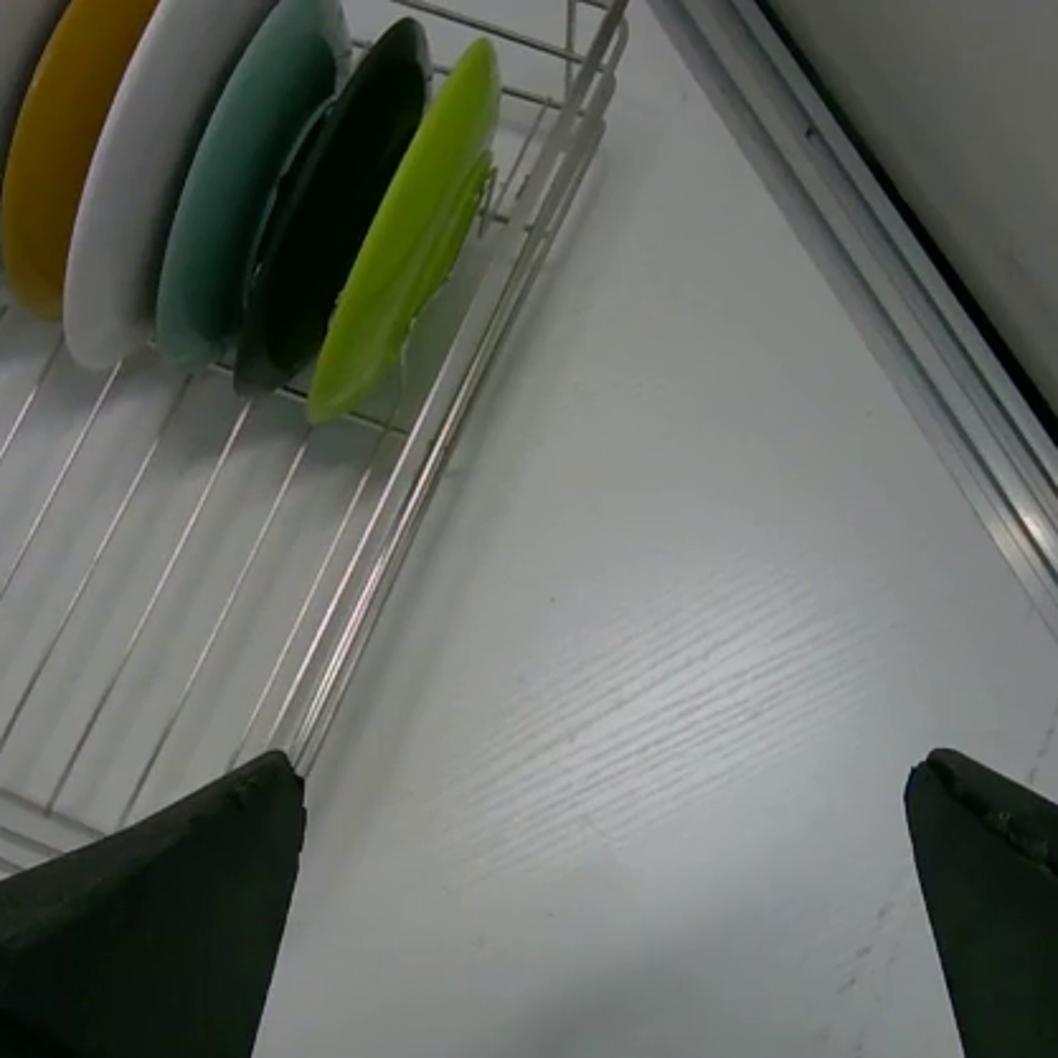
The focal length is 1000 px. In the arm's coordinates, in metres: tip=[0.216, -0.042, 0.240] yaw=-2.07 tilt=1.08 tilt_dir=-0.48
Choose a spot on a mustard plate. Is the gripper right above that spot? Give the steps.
Mustard plate: pixel (69, 115)
Going straight down, the gripper lands at: (633, 824)
Offset right in the picture ≈ -0.175 m
Offset up in the picture ≈ 0.219 m
Picture right, in the arm's axes = (cos(yaw), sin(yaw)) = (cos(-2.07), sin(-2.07)) = (-0.479, -0.878)
Picture up, in the arm's axes = (-sin(yaw), cos(yaw)) = (0.878, -0.479)
Move = offset right × picture right + offset up × picture up = -0.175 × (-0.479, -0.878) + 0.219 × (0.878, -0.479) = (0.276, 0.049) m
Goal = tip + move = (0.216, -0.042) + (0.276, 0.049) = (0.492, 0.007) m
Length of the move = √(0.276² + 0.049²) = 0.280 m
Lined up (within 0.02 m)? 0.280 ≥ 0.02, so no
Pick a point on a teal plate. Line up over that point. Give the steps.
Teal plate: pixel (247, 166)
Going straight down, the gripper lands at: (633, 824)
Offset right in the picture ≈ -0.118 m
Offset up in the picture ≈ 0.202 m
Picture right, in the arm's axes = (cos(yaw), sin(yaw)) = (cos(-2.07), sin(-2.07)) = (-0.479, -0.878)
Picture up, in the arm's axes = (-sin(yaw), cos(yaw)) = (0.878, -0.479)
Move = offset right × picture right + offset up × picture up = -0.118 × (-0.479, -0.878) + 0.202 × (0.878, -0.479) = (0.234, 0.007) m
Goal = tip + move = (0.216, -0.042) + (0.234, 0.007) = (0.450, -0.035) m
Length of the move = √(0.234² + 0.007²) = 0.234 m
Already lined up (within 0.02 m)? 0.234 ≥ 0.02, so no
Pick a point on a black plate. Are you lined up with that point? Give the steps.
Black plate: pixel (336, 191)
Going straight down, the gripper lands at: (633, 824)
Offset right in the picture ≈ -0.089 m
Offset up in the picture ≈ 0.193 m
Picture right, in the arm's axes = (cos(yaw), sin(yaw)) = (cos(-2.07), sin(-2.07)) = (-0.479, -0.878)
Picture up, in the arm's axes = (-sin(yaw), cos(yaw)) = (0.878, -0.479)
Move = offset right × picture right + offset up × picture up = -0.089 × (-0.479, -0.878) + 0.193 × (0.878, -0.479) = (0.212, -0.014) m
Goal = tip + move = (0.216, -0.042) + (0.212, -0.014) = (0.428, -0.056) m
Length of the move = √(0.212² + (-0.014)²) = 0.212 m
Lined up (within 0.02 m)? 0.212 ≥ 0.02, so no
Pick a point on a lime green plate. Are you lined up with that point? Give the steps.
Lime green plate: pixel (414, 219)
Going straight down, the gripper lands at: (633, 824)
Offset right in the picture ≈ -0.063 m
Offset up in the picture ≈ 0.178 m
Picture right, in the arm's axes = (cos(yaw), sin(yaw)) = (cos(-2.07), sin(-2.07)) = (-0.479, -0.878)
Picture up, in the arm's axes = (-sin(yaw), cos(yaw)) = (0.878, -0.479)
Move = offset right × picture right + offset up × picture up = -0.063 × (-0.479, -0.878) + 0.178 × (0.878, -0.479) = (0.186, -0.030) m
Goal = tip + move = (0.216, -0.042) + (0.186, -0.030) = (0.402, -0.072) m
Length of the move = √(0.186² + (-0.030)²) = 0.188 m
Lined up (within 0.02 m)? 0.188 ≥ 0.02, so no
